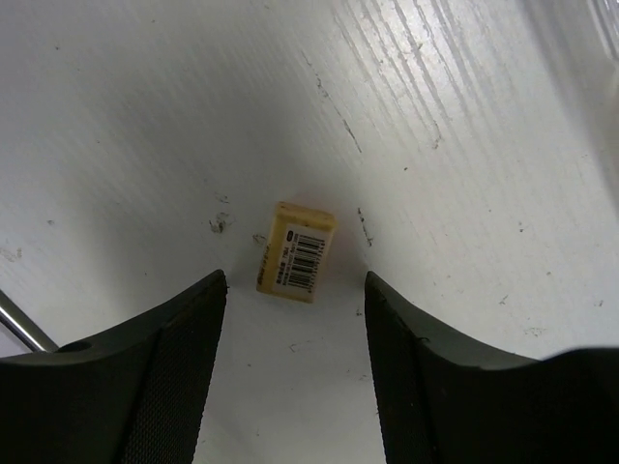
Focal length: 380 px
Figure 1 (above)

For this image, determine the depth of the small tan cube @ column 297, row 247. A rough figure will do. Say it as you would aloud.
five inches
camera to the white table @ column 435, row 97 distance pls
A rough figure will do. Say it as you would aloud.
five inches
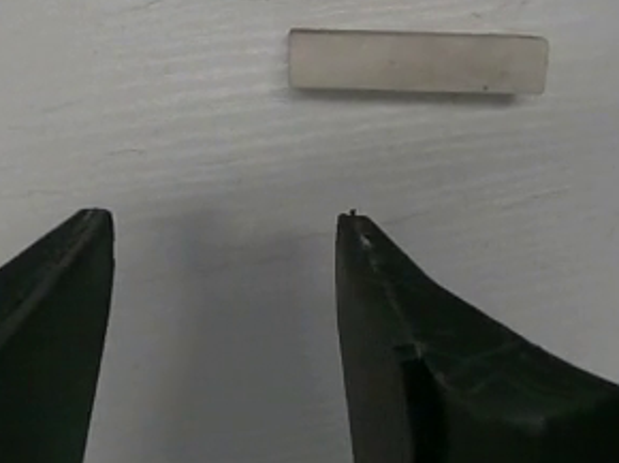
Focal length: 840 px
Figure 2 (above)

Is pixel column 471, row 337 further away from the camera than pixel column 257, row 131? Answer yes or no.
no
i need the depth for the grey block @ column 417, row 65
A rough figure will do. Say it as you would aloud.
seven inches
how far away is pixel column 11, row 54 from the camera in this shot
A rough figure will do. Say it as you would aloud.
eight inches
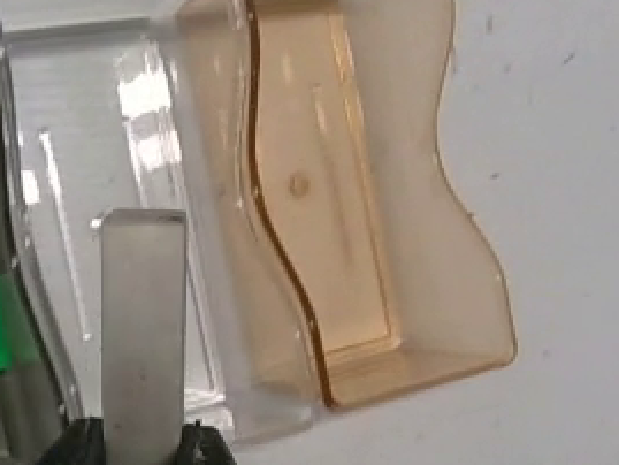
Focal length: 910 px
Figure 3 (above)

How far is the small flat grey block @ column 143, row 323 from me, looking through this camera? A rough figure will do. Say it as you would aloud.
five inches
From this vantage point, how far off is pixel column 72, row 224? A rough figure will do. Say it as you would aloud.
thirteen inches
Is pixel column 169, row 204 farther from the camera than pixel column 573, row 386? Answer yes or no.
no
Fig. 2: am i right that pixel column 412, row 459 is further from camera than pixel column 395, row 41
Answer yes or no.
no
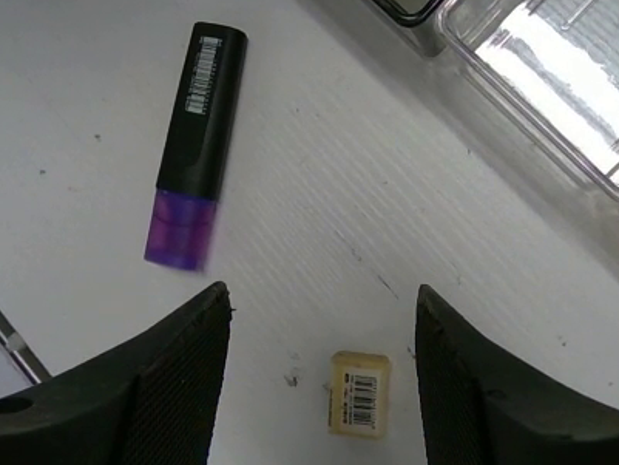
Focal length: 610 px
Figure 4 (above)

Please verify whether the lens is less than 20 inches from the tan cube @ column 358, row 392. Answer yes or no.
yes
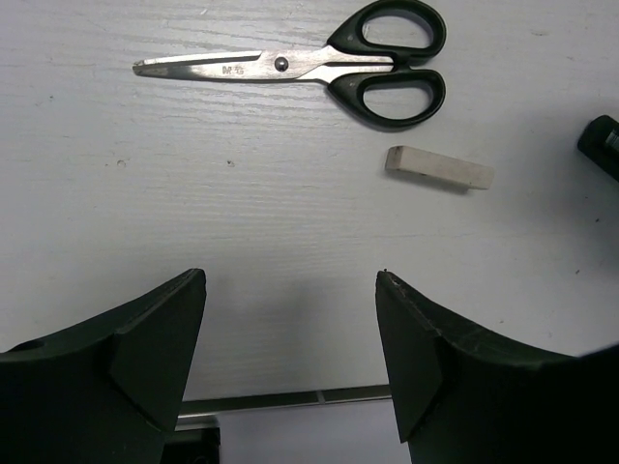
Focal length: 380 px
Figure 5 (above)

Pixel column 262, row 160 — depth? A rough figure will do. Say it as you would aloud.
eight inches
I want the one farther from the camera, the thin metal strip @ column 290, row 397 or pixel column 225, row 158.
the thin metal strip @ column 290, row 397
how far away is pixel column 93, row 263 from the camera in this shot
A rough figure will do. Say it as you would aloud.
eight inches
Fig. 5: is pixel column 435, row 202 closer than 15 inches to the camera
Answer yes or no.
yes
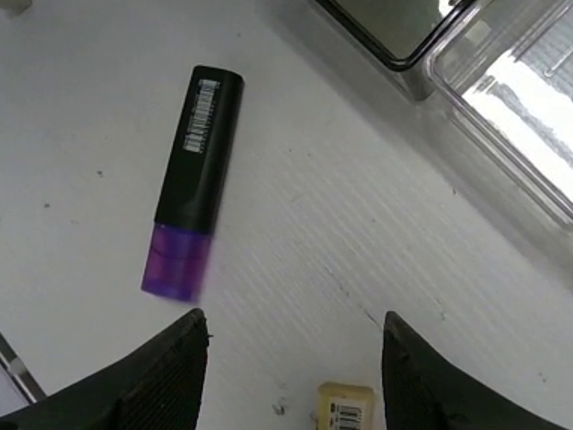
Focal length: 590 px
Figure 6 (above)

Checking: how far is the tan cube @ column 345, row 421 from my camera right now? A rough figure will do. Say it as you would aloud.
nine inches
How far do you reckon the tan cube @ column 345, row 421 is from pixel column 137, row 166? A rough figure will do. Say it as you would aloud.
six inches
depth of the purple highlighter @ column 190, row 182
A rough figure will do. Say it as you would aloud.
ten inches
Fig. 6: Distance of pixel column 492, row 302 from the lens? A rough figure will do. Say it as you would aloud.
nine inches
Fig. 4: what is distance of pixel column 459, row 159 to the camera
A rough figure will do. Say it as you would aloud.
nine inches
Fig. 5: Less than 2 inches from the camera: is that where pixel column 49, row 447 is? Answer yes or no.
no
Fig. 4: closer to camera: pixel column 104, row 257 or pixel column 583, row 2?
pixel column 583, row 2
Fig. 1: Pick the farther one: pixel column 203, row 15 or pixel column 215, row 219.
pixel column 215, row 219
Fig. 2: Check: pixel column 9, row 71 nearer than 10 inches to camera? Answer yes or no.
yes
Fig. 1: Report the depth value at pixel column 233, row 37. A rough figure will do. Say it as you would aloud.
five inches
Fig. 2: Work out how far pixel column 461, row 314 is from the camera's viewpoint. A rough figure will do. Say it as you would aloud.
four inches
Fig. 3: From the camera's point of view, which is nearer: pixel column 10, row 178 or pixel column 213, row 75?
pixel column 10, row 178
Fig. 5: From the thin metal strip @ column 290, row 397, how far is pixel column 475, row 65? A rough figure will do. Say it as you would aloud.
nine inches
